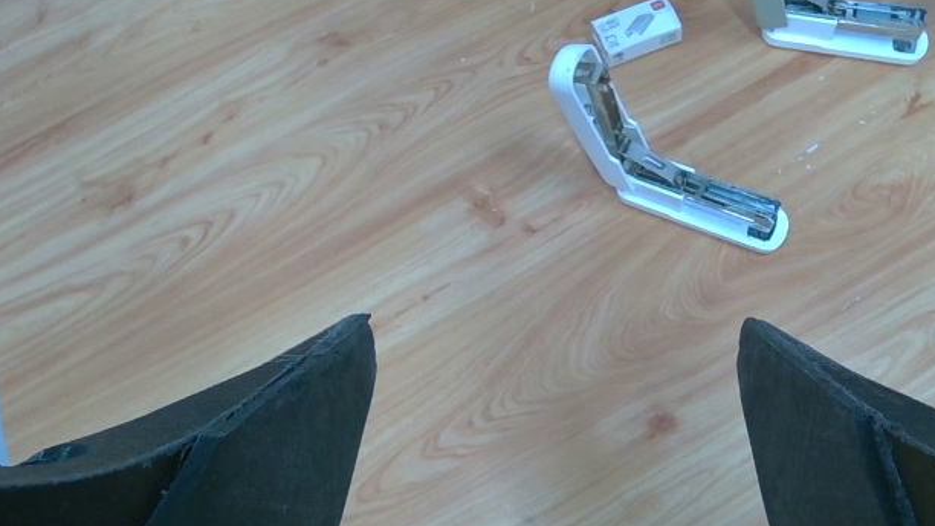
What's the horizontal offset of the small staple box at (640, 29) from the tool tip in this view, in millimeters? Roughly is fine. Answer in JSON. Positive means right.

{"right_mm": 54}

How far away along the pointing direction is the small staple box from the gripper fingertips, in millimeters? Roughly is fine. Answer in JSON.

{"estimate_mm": 314}

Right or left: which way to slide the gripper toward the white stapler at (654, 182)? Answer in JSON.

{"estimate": "right"}

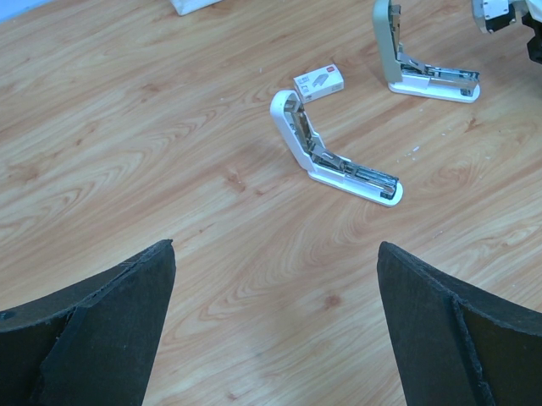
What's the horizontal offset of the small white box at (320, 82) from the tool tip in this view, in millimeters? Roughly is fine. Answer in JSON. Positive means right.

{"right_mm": 51}

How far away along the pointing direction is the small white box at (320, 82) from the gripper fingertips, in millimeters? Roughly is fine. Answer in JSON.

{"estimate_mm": 313}

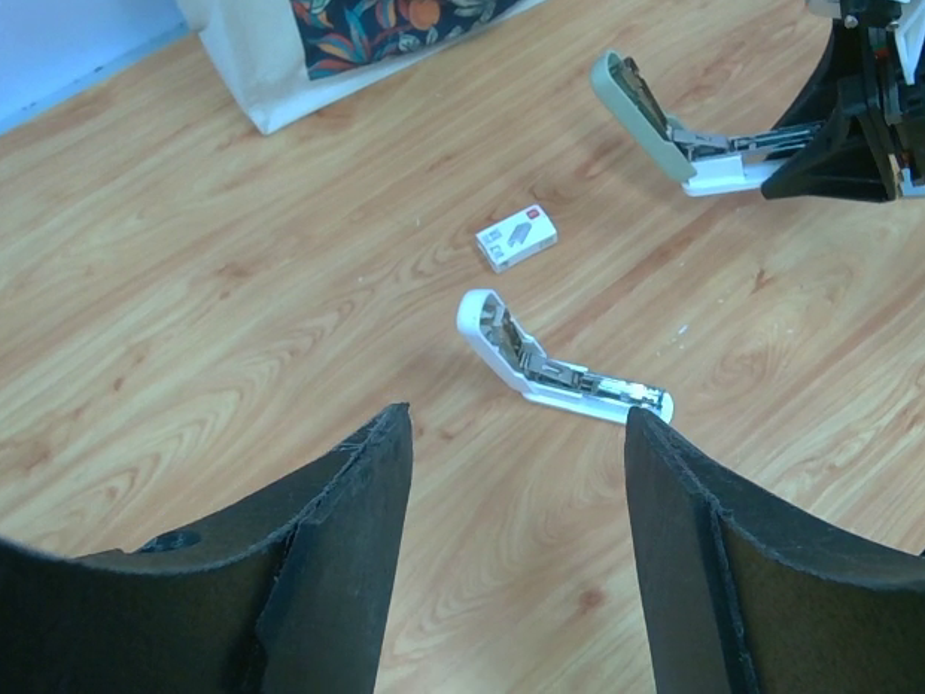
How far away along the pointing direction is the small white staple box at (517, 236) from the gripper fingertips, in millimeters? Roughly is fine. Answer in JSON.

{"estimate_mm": 285}

